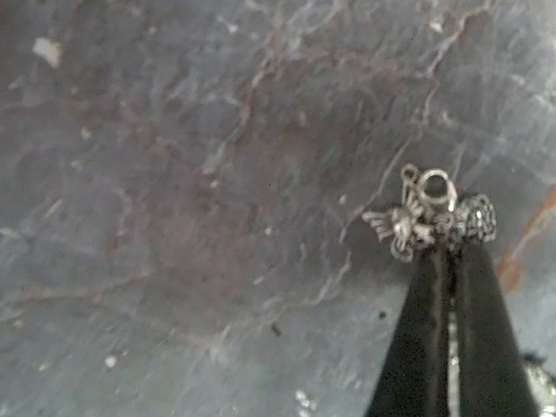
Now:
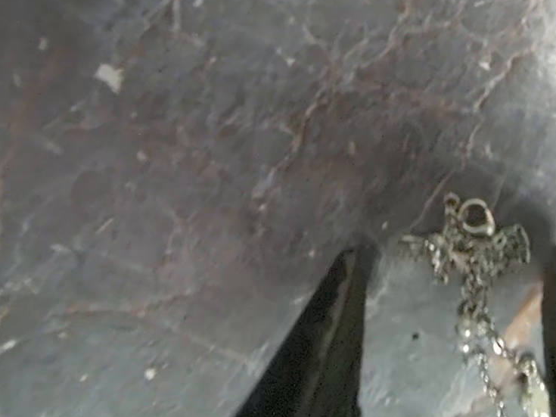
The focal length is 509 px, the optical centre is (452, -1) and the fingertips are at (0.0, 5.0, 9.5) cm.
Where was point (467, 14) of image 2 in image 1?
out of view
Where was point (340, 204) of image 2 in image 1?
[295, 178]
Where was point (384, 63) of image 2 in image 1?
[331, 28]
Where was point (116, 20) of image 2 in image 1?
out of view
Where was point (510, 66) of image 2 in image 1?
[463, 26]
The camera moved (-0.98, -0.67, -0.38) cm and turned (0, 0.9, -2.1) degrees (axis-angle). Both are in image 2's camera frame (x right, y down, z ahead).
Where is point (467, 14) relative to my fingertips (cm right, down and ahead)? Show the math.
In image 1: out of view, so can't triangulate
Depth ≈ 8.6 cm
Right of the camera = (x - centre x) · depth / focal length = (467 - 452) · 8.6 / 509 = 0.3 cm
Down from the camera = (y - centre y) · depth / focal length = (14 - (-1)) · 8.6 / 509 = 0.3 cm
From the fingertips = (right, down, depth) - fingertips = (0.3, 0.3, 8.6) - (0.0, 5.0, 9.5) = (0.3, -4.7, -0.9) cm
Between the fingers? no
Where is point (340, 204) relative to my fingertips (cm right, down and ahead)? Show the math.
In image 1: (295, 178)
Lens distortion: small
Without the rotation = (295, 178) rotated by (0, -0.9, 2.1) degrees = (280, 173)
Shift in x = 280 - 340 = -60 px
Pixels from centre = 280 - 452 = -172 px
Depth = (focal length · move right - pixels from centre · move ahead) / shift = (509 · (-0.98) - (-172) · (-0.38)) / (-60) = (-498.82 - 65.36) / (-60) = -564.18 / (-60) = 9.4 cm
Right of the camera ≈ -2.1 cm
Down from the camera ≈ 3.6 cm
From the fingertips = (right, down, depth) - fingertips = (-2.1, 3.6, 9.4) - (0.0, 5.0, 9.5) = (-2.1, -1.4, -0.1) cm
Between the fingers? maybe
